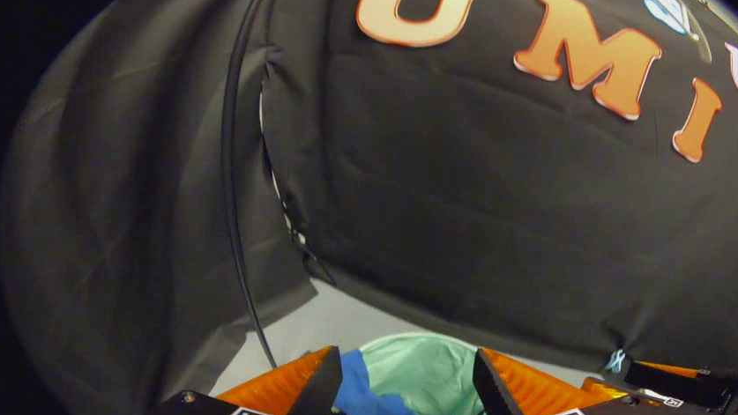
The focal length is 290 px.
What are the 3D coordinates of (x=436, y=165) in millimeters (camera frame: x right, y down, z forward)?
(176, -128, 722)

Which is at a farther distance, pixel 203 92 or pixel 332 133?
pixel 332 133

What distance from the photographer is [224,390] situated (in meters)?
0.598

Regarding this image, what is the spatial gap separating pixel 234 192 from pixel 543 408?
383mm

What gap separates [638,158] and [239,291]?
1.244m

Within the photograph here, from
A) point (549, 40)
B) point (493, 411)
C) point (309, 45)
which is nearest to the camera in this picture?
point (493, 411)

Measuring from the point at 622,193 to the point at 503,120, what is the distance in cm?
40.2

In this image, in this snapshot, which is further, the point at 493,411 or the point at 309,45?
the point at 309,45

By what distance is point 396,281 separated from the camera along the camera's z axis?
3.045 feet

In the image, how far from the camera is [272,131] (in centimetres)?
83.0

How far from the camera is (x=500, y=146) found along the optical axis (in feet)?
2.086

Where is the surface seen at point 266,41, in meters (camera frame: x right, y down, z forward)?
(-0.344, -0.588, 0.690)

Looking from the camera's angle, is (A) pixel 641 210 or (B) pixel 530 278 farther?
(B) pixel 530 278

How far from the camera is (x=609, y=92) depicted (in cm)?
44.3

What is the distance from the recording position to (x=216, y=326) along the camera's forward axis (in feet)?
2.384

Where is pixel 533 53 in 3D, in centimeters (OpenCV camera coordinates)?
(37.2, -44.3, 50.1)

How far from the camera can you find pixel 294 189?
90.2cm

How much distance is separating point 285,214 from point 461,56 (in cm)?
74.6

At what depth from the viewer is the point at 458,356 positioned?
464mm

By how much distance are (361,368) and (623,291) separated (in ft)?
2.872

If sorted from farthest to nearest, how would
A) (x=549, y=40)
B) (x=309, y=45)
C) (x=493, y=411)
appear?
(x=309, y=45), (x=549, y=40), (x=493, y=411)

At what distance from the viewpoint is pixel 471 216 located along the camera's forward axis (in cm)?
73.7

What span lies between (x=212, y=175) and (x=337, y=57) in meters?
0.503
